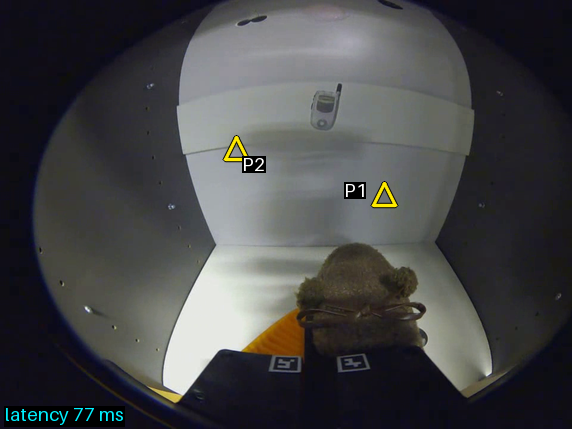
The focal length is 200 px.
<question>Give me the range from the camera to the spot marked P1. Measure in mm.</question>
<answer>210 mm</answer>
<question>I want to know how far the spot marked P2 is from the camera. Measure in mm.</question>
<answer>206 mm</answer>
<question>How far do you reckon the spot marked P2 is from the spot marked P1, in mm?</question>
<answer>183 mm</answer>
